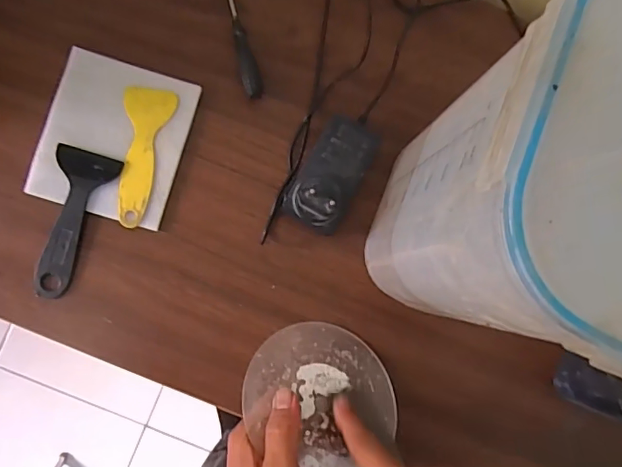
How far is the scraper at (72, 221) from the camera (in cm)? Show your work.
Endpoints: (91, 151), (48, 298)
True size ~ 13.4 cm
Size in pixels = sqrt((91 - 48)**2 + (298 - 151)**2) = 153 px
Focal length ~ 510 px
Depth = focal length * true size / size in pixels = 510 * 13.4 / 153 = 44.7 cm
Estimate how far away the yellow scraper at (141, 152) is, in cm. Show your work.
Endpoints: (152, 87), (136, 227)
True size ~ 12.7 cm
Size in pixels = sqrt((152 - 136)**2 + (227 - 87)**2) = 141 px
Depth = focal length * true size / size in pixels = 510 * 12.7 / 141 = 45.9 cm
